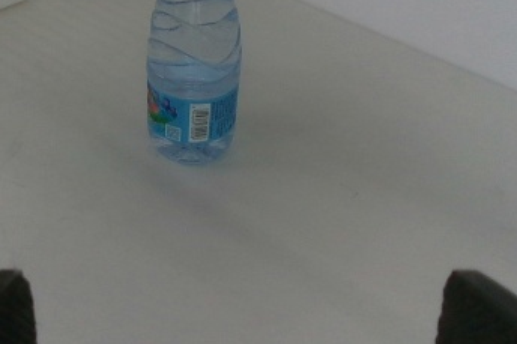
Prompt: How far ahead of the fingertips is the bottle, measured along the gripper's pointing direction in metres? Roughly is fine.
Response: 0.32

